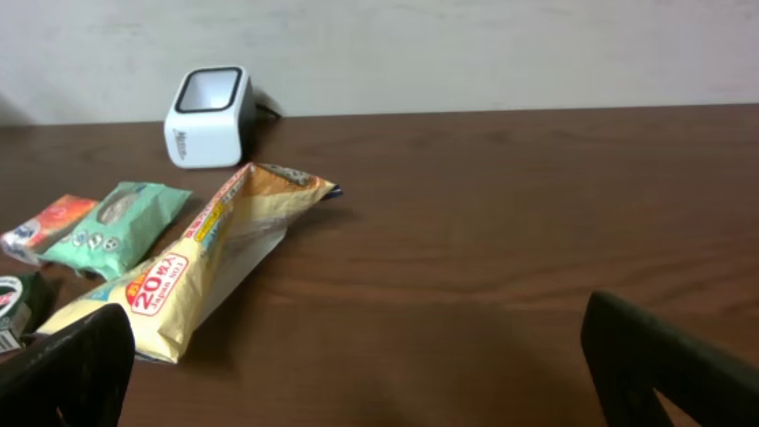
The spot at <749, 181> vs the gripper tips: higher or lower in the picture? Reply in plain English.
In the picture, the spot at <749, 181> appears higher than the gripper tips.
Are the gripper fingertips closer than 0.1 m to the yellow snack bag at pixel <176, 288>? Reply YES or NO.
NO
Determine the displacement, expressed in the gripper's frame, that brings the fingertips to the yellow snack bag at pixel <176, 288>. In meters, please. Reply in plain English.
The TCP reaches the yellow snack bag at pixel <176, 288> after a tool-frame translation of 0.098 m left, 0.088 m down and 0.128 m forward.
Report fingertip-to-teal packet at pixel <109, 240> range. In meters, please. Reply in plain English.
Measured from the fingertips, the teal packet at pixel <109, 240> is 0.330 m away.
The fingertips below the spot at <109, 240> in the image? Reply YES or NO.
YES.
